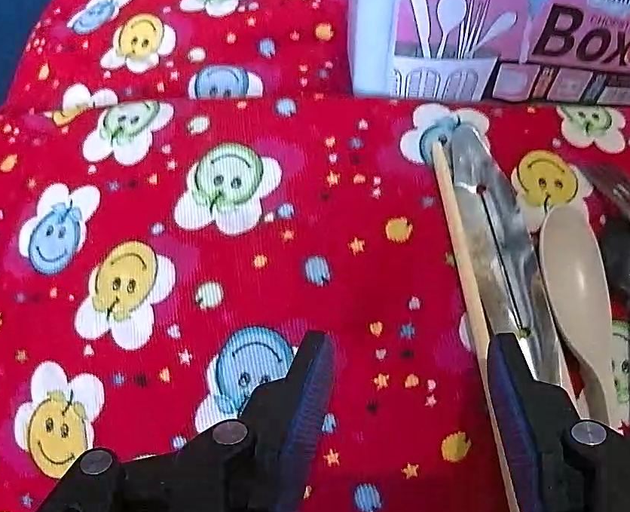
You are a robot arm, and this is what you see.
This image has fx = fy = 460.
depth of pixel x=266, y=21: 21.5 cm
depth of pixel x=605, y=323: 13.3 cm
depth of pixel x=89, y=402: 13.9 cm
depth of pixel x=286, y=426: 8.6 cm
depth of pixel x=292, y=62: 21.6 cm
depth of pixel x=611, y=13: 13.9 cm
